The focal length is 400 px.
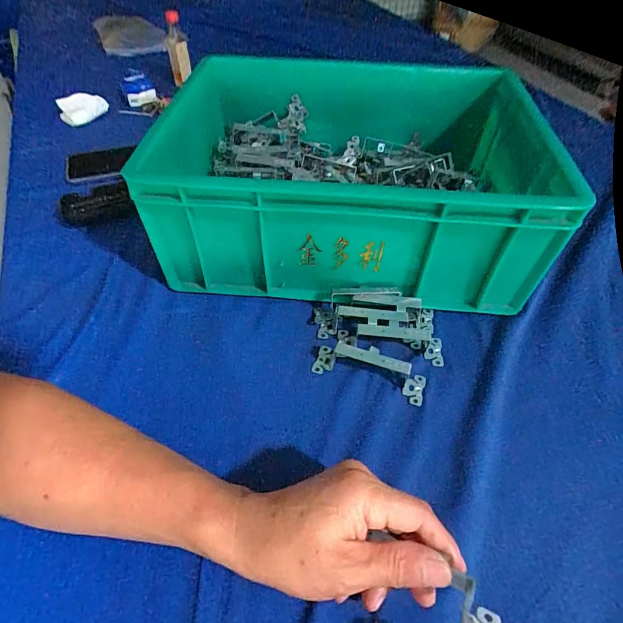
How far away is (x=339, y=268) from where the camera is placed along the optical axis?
0.414 m

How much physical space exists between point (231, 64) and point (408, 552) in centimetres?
56.3

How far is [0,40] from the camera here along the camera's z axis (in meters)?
1.089

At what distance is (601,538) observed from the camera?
0.964 feet

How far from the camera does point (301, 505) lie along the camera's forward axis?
0.792 ft

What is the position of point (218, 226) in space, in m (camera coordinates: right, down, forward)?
(-0.087, -0.080, 0.376)

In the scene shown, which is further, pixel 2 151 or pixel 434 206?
pixel 2 151

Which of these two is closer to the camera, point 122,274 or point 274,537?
point 274,537

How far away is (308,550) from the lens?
0.741ft

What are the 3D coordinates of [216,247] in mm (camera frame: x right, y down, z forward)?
(-95, -64, 401)

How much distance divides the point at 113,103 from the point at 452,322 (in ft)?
2.462

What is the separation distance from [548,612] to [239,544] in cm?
21.2

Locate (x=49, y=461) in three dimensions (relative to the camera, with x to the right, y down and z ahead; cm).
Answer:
(-17.4, 10.0, 26.5)

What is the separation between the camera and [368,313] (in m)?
0.398

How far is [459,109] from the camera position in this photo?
556 millimetres

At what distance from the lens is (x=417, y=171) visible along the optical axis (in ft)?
1.662

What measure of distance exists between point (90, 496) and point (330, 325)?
0.252 meters

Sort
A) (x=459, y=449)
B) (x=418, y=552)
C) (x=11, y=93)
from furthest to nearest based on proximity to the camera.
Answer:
(x=11, y=93)
(x=459, y=449)
(x=418, y=552)

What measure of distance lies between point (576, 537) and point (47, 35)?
140.7cm

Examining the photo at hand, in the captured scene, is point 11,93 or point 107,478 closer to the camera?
point 107,478

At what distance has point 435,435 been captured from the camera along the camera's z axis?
1.143 ft

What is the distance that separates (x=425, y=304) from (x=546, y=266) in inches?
4.66

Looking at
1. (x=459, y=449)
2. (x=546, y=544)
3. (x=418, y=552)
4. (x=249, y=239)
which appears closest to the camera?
(x=418, y=552)
